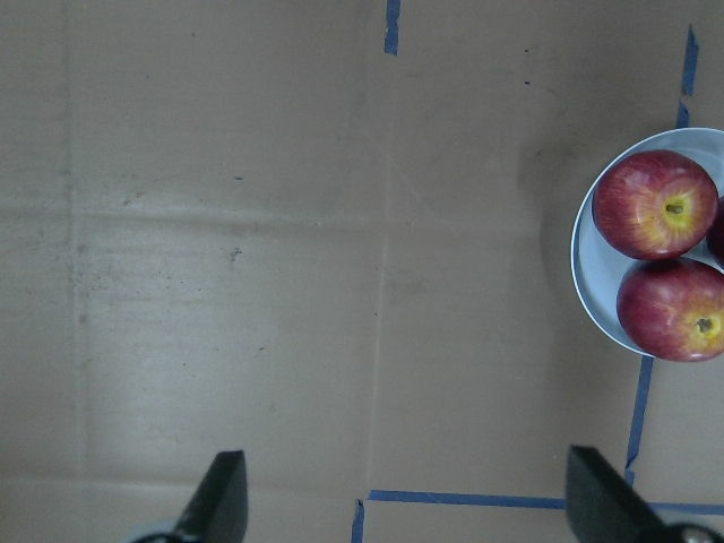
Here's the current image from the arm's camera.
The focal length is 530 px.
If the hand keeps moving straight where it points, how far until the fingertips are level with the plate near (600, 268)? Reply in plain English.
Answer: Around 11 in forward.
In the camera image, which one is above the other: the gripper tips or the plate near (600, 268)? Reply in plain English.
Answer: In the camera image, the plate near (600, 268) is above the gripper tips.
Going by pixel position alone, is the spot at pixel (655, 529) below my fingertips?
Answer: Yes.
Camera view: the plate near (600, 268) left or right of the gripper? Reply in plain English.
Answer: right
